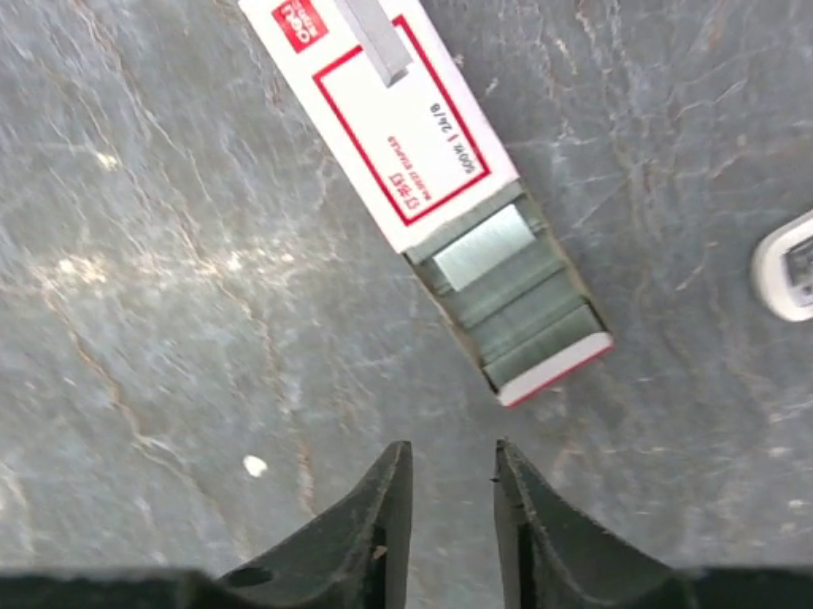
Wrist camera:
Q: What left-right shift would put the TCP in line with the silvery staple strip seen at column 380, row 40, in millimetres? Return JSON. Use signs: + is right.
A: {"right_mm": -15}
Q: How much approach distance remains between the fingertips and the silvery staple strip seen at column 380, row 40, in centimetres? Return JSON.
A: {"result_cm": 7.1}
